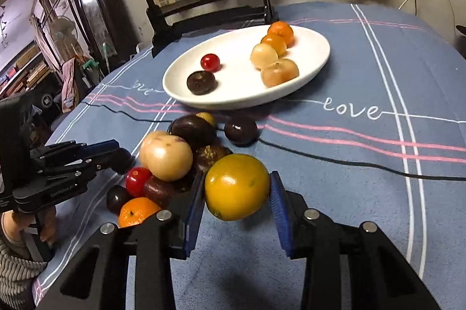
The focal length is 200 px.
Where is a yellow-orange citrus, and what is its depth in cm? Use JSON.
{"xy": [237, 186], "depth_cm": 10.4}
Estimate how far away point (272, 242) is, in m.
0.118
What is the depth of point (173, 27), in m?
0.527
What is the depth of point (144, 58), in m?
0.519
